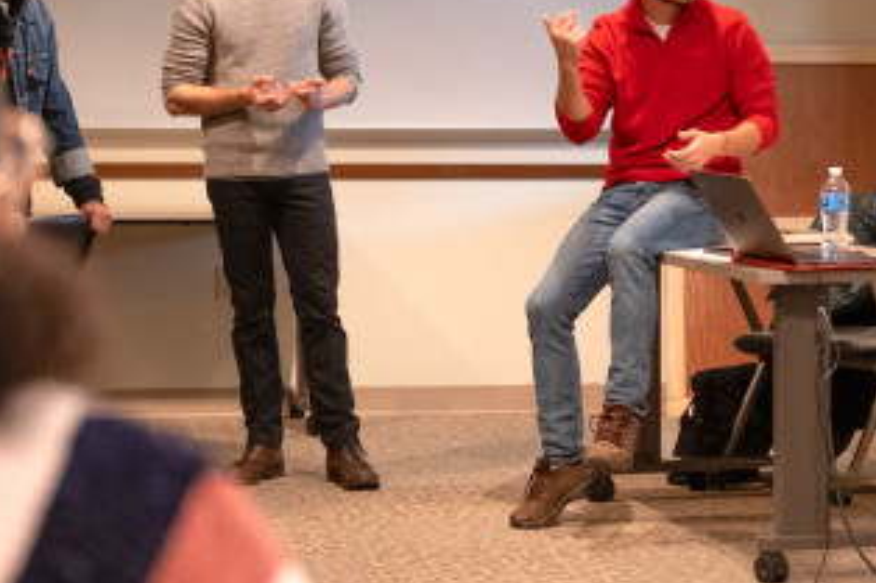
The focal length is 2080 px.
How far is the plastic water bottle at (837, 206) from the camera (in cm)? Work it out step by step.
Edge pixels: (833, 165), (835, 248)
True size ~ 20.6 cm
Apparent size = sqrt((835 - 833)**2 + (248 - 165)**2) = 83 px
Depth = focal length * true size / apparent size = 2080 * 20.6 / 83 = 516.2 cm
